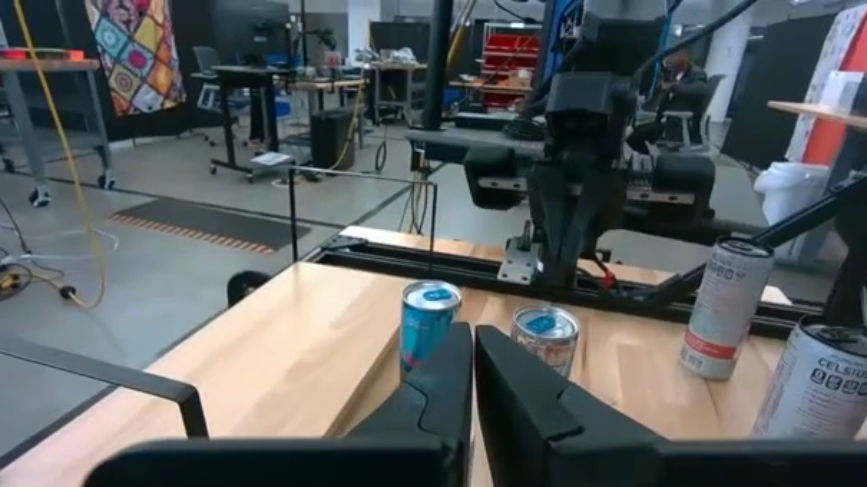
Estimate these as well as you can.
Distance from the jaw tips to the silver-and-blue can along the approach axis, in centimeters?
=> 26.5 cm.
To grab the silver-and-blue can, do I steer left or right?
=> Left.
